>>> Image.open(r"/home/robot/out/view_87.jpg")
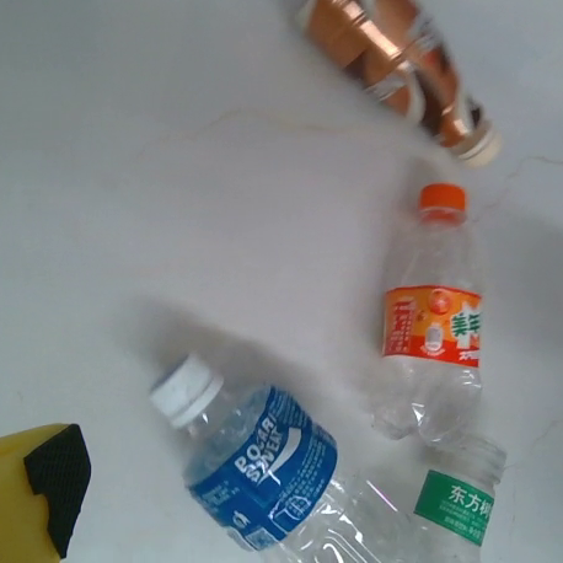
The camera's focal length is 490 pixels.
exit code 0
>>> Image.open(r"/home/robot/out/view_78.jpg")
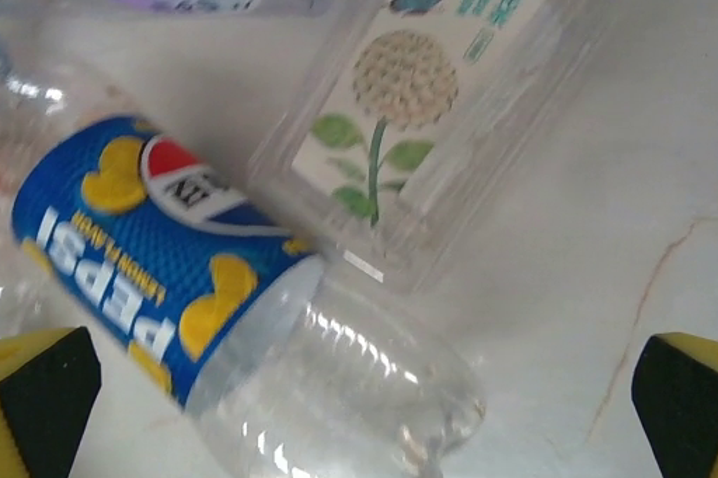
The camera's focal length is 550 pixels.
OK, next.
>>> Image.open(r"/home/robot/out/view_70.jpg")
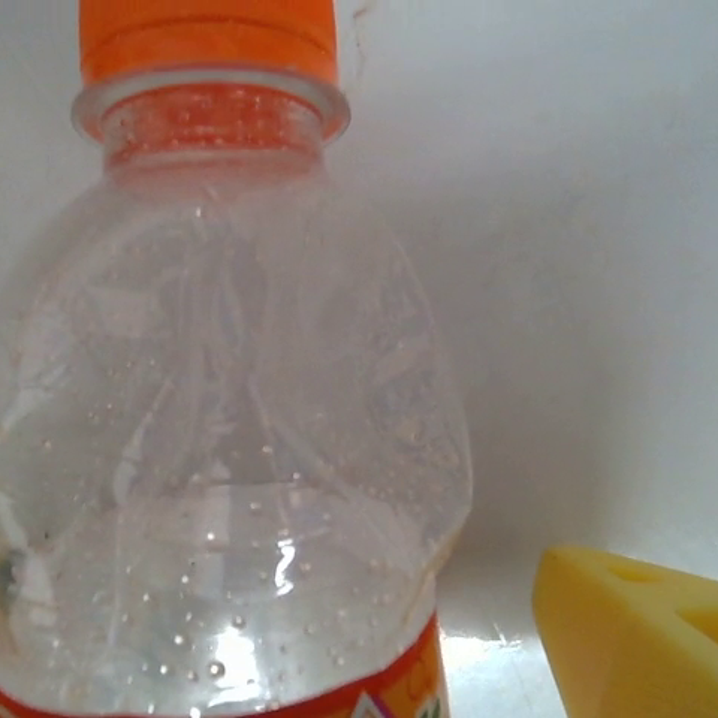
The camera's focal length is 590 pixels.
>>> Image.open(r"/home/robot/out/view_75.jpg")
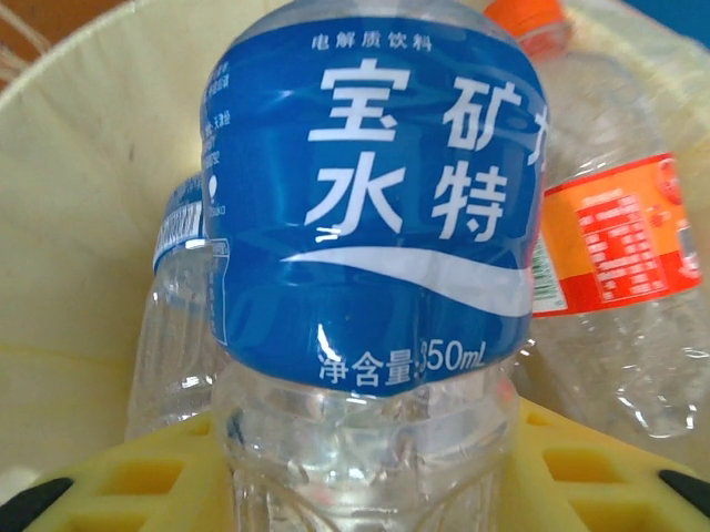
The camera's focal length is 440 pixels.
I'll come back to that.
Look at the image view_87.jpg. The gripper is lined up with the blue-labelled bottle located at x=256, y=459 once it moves 1.1 inches left and 3.7 inches down.
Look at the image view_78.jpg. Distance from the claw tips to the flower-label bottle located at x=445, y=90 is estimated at 2.3 inches.
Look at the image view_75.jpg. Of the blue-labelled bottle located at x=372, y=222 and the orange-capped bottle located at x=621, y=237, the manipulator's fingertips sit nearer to the blue-labelled bottle.
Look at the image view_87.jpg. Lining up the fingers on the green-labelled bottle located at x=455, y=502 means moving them 3.0 inches right and 6.5 inches down.
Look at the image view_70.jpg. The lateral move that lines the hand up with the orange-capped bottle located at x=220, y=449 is 0.3 inches left.
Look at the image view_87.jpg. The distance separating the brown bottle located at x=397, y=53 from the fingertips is 10.0 inches.
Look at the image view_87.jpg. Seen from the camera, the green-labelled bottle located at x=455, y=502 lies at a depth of 10.7 inches.
